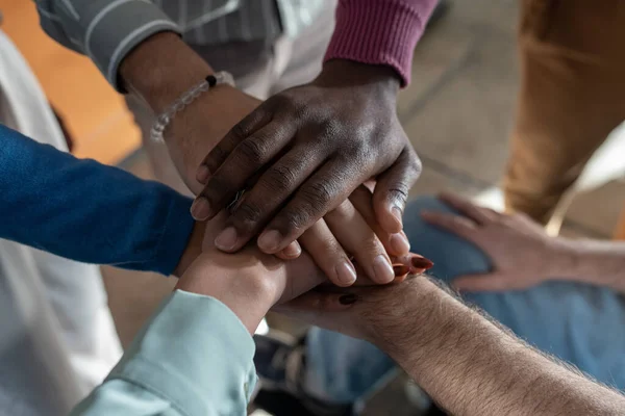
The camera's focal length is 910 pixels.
Tell me the actual length of the beaded bracelet. Report lengths in cm.
6.3 cm
